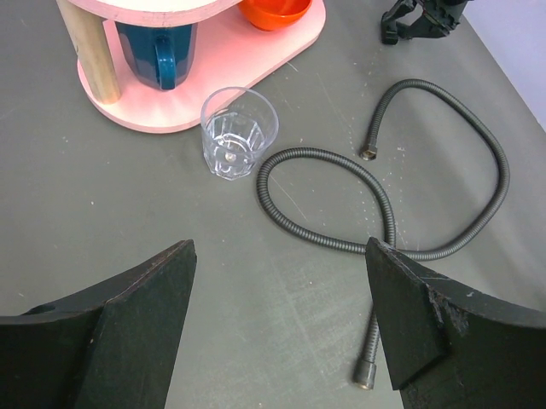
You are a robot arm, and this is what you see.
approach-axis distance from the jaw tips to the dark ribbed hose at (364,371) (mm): 17
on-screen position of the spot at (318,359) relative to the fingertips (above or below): below
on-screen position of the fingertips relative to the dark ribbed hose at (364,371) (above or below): above
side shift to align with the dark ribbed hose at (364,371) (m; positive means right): 0.098
